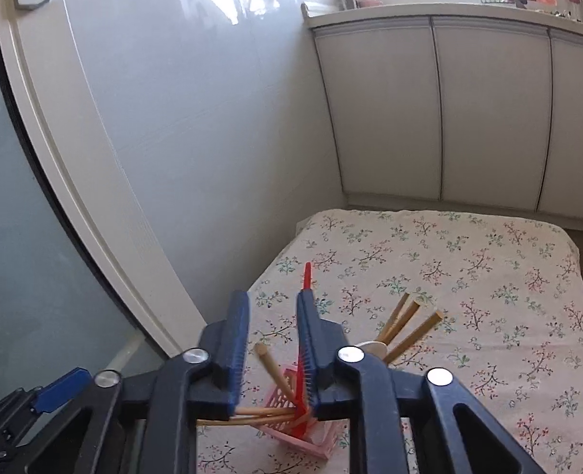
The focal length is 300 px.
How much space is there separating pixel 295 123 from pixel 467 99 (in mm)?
556

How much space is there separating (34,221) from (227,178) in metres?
0.426

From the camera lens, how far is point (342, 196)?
1186 mm

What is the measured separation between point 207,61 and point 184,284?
441 mm

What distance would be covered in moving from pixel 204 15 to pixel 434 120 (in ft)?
2.454

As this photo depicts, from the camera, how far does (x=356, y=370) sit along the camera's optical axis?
0.251 ft

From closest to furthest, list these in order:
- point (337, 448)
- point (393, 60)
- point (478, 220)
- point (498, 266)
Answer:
point (337, 448), point (498, 266), point (478, 220), point (393, 60)

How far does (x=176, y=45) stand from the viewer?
1.355 ft

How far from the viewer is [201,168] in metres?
0.529

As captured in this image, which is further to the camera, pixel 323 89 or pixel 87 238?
pixel 323 89

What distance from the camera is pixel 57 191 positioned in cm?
20.2

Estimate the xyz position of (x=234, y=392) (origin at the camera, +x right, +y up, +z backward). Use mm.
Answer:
(-16, -45, -75)

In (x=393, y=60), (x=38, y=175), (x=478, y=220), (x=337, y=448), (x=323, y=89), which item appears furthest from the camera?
(x=323, y=89)

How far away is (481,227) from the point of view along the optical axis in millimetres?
495

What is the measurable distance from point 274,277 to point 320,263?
0.089m

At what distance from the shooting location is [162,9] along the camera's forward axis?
1.191 feet

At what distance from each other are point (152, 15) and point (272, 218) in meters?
0.559

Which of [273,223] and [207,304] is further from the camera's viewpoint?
[273,223]

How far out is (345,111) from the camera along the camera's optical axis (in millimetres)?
958

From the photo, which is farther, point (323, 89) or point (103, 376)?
point (323, 89)

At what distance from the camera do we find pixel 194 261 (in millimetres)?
545

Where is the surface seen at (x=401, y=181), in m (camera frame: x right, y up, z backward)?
(0.410, 0.202, -1.029)

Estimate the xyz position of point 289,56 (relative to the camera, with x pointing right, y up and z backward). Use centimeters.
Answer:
(0.2, 51.2, -72.8)
